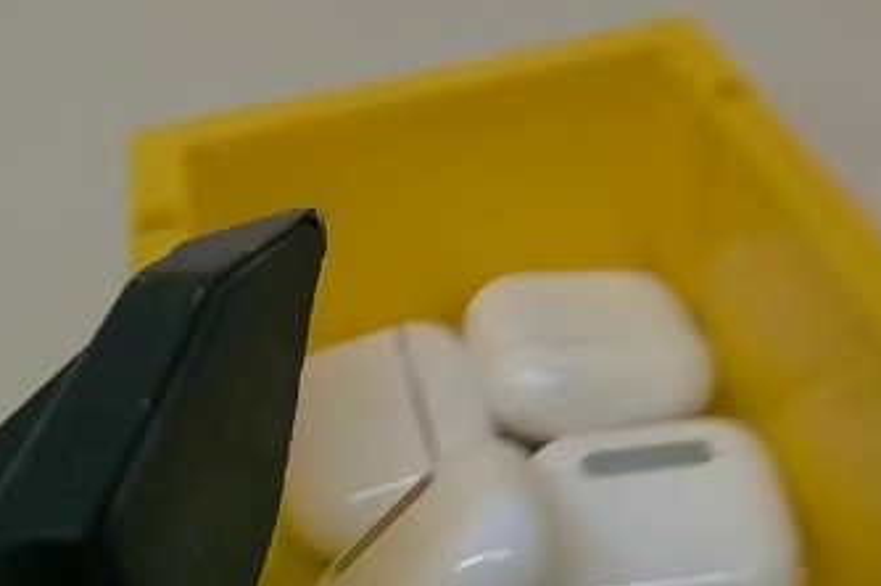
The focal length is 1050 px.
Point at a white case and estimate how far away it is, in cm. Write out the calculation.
Pixel: (668, 516)
Opposite edges: (554, 545), (795, 525)
Size in pixels = sqrt((795 - 554)**2 + (545 - 525)**2) = 242 px
Actual size ~ 4.3 cm
Depth = focal length * actual size / size in pixels = 1050 * 4.3 / 242 = 18.7 cm
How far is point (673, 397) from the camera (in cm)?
21.0
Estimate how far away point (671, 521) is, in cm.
18.6
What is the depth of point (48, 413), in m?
0.064
